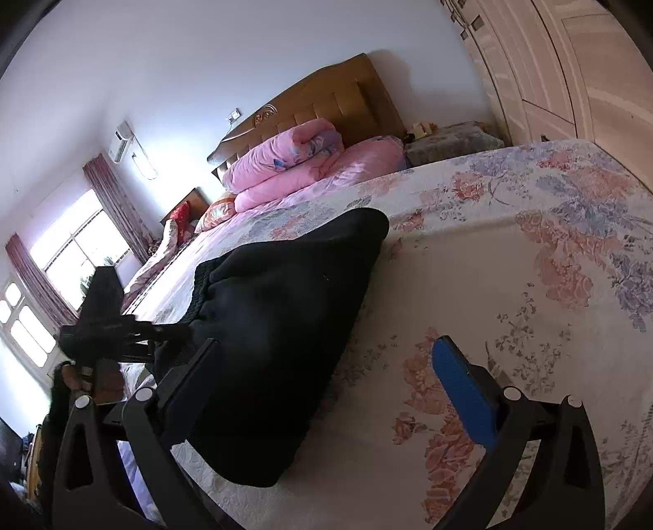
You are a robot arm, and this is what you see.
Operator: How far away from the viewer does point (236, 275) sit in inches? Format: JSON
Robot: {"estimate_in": 11.5}
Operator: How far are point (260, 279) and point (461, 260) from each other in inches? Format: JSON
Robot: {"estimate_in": 8.2}
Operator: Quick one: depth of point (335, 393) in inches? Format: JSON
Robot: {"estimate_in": 7.2}
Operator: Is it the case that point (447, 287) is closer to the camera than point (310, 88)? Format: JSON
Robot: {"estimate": true}
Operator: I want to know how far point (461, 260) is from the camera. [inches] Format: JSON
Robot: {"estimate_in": 8.7}
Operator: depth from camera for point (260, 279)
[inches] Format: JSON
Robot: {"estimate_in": 10.6}
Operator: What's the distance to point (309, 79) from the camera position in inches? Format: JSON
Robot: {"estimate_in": 55.4}
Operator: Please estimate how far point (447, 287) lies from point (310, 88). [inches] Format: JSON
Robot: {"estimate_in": 68.7}
